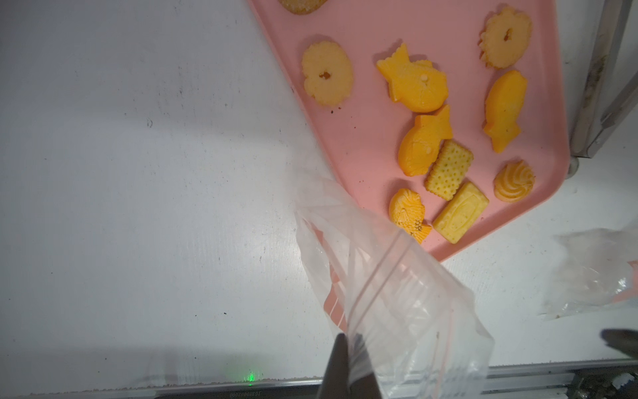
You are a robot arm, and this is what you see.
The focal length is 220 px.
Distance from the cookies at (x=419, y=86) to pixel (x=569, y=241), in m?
around 0.27 metres
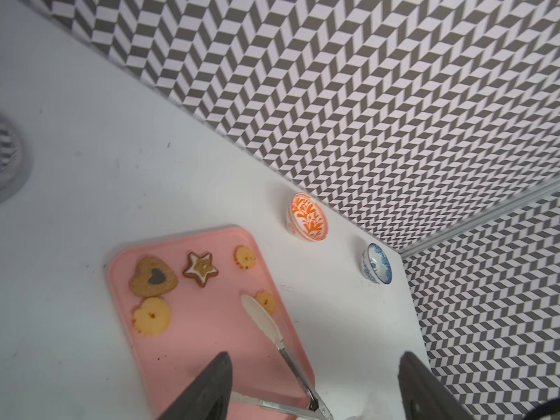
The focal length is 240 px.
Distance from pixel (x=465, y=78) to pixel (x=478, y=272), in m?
around 0.58 metres
